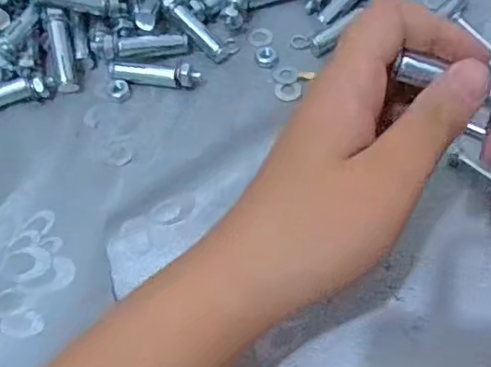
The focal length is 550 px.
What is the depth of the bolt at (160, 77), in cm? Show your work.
Edge pixels: (109, 74), (201, 77)
True span ≈ 5.5 cm
Span in pixels = √((201 − 109)² + (77 − 74)²) = 92 px
Distance from the camera = focal length × true span / span in pixels = 550 × 5.5 / 92 = 32.9 cm
